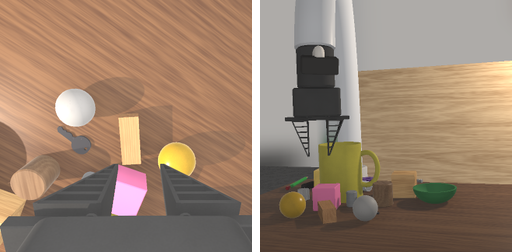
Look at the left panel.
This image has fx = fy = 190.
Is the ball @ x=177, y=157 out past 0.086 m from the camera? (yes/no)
Yes
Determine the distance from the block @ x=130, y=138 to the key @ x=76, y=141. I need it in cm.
I get 6.9 cm.
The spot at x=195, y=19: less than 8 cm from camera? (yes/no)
No
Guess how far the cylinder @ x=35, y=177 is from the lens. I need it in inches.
It's about 8.3 in away.
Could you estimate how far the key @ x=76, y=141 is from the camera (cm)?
The key @ x=76, y=141 sits about 23.8 cm away.
